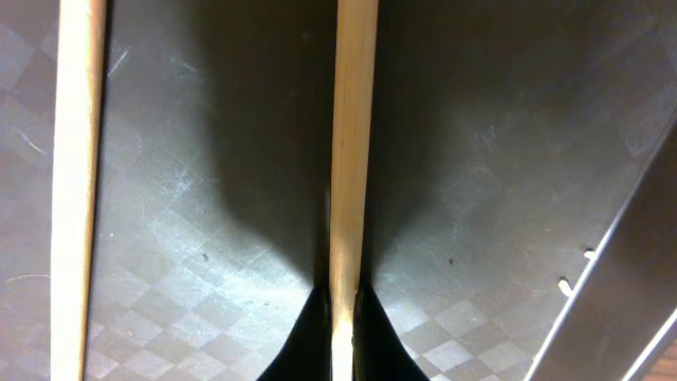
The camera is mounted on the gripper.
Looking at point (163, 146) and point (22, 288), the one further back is point (22, 288).
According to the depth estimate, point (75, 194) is 8.0 centimetres from the camera.
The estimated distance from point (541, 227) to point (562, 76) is 3.6 centimetres.
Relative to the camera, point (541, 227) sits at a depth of 8.4 centimetres.
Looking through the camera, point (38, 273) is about 9.2 centimetres away.
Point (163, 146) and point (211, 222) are 2.1 centimetres apart.
